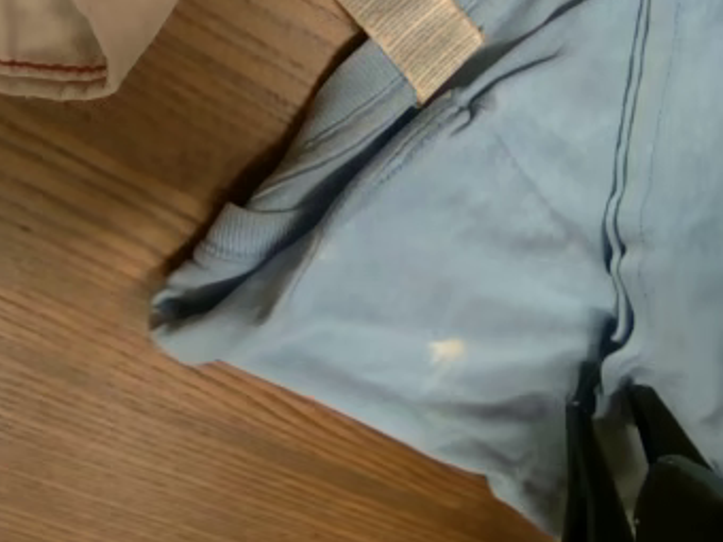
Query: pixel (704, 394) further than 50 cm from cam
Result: No
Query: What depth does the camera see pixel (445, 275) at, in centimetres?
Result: Approx. 24.2 cm
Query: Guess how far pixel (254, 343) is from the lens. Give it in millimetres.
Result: Approx. 231 mm
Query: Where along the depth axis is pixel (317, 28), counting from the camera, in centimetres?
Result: Approx. 19.8 cm
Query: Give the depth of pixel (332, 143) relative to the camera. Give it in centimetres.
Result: Approx. 20.4 cm
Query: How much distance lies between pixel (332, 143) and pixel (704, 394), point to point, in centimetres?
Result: Approx. 20.5 cm
